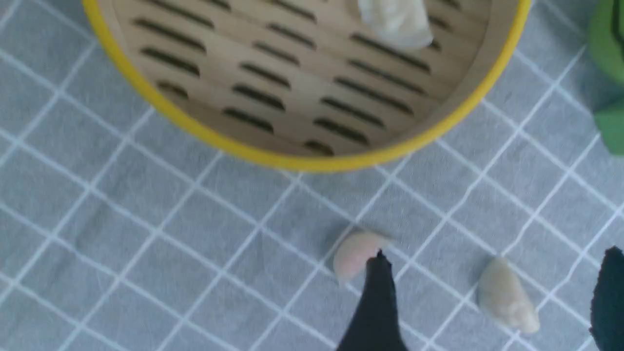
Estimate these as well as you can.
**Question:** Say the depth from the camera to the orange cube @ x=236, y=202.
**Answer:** This image doesn't seem to have an orange cube in it.

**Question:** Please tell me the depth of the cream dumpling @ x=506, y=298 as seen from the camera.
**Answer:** Somewhere near 288 mm.

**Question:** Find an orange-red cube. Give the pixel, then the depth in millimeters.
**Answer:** I can't find the orange-red cube in this picture.

